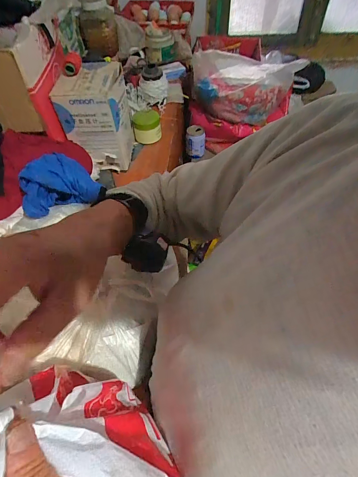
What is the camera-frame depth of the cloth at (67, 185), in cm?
47.1
